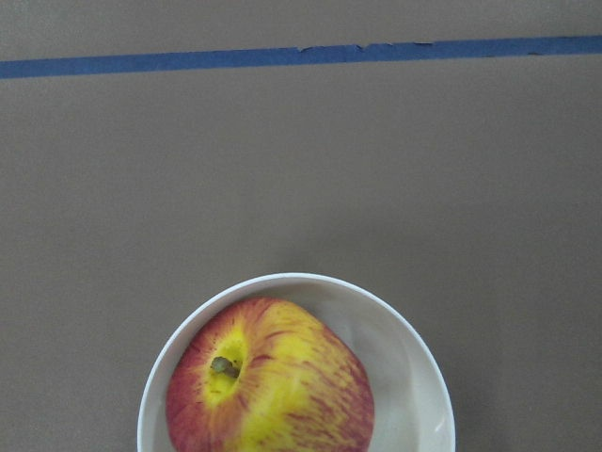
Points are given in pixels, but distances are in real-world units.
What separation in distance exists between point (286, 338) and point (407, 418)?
7.3 centimetres

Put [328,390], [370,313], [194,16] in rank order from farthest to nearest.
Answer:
[194,16], [370,313], [328,390]

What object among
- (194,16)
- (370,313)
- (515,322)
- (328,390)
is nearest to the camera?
(328,390)

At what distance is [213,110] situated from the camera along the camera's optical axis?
22.7 centimetres

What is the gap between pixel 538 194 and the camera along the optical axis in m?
0.217

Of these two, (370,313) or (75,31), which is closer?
(370,313)

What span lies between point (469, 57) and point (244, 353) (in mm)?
183

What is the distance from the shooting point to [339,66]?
227mm

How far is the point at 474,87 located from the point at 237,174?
12.9 cm

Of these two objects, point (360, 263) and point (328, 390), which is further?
point (360, 263)

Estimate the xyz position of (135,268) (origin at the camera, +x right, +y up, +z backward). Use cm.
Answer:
(-8.4, -2.1, -22.1)

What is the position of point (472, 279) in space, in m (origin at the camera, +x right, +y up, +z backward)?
(0.084, -0.025, -0.214)

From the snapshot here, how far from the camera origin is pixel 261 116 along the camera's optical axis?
0.741ft

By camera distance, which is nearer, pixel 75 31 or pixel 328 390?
pixel 328 390

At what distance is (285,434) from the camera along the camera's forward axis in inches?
5.79

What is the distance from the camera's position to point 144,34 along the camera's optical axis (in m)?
0.232

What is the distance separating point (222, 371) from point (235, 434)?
0.077 feet

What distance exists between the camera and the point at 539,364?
0.208 m

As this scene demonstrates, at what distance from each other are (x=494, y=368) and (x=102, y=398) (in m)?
0.192

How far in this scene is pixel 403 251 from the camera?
0.216 metres

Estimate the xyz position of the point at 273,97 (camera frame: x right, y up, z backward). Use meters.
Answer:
(-0.014, 0.068, -0.227)

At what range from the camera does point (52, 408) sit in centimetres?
21.7

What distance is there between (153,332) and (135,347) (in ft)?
0.037
